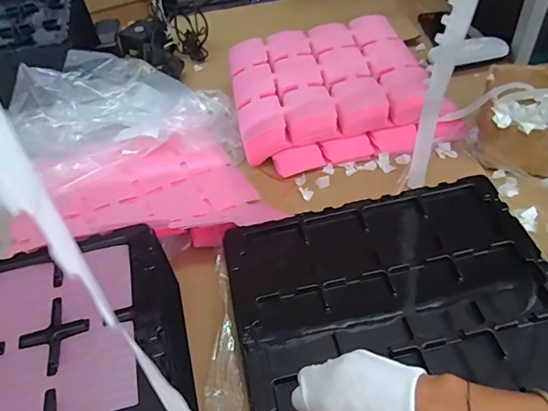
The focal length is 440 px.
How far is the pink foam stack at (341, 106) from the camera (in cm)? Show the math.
Opposite edges: (237, 114), (428, 75)
Real size ≈ 34.3 cm
Apparent size = sqrt((428 - 237)^2 + (114 - 75)^2) = 195 px
Depth = focal length * real size / apparent size = 440 * 34.3 / 195 = 77.4 cm
